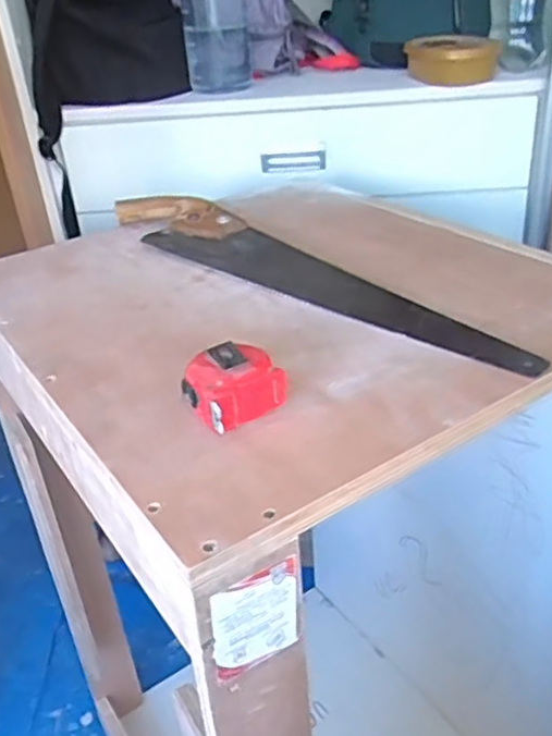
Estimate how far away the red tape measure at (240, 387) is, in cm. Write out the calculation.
Edge pixels: (195, 412), (282, 368)
Real span ≈ 7.0 cm
Span in pixels = √((282 - 195)² + (412 - 368)²) = 97 px
Focal length ≈ 690 px
Distance = focal length · real span / span in pixels = 690 · 7.0 / 97 = 49.8 cm
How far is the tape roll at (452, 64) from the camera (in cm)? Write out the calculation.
Edge pixels: (403, 50), (502, 50)
Real span ≈ 16.0 cm
Span in pixels = 502 - 403 = 99 px
Distance = focal length · real span / span in pixels = 690 · 16.0 / 99 = 111.5 cm
